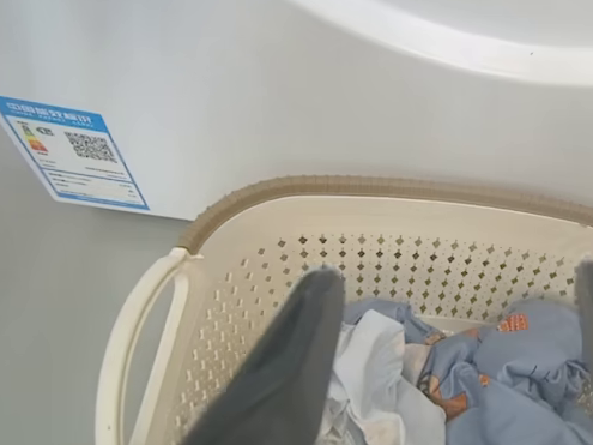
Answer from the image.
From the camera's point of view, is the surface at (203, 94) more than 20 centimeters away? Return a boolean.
True
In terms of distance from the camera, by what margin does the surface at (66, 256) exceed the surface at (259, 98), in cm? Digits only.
15.5
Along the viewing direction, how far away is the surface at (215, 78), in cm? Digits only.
32.9
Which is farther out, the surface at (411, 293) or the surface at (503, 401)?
surface at (411, 293)
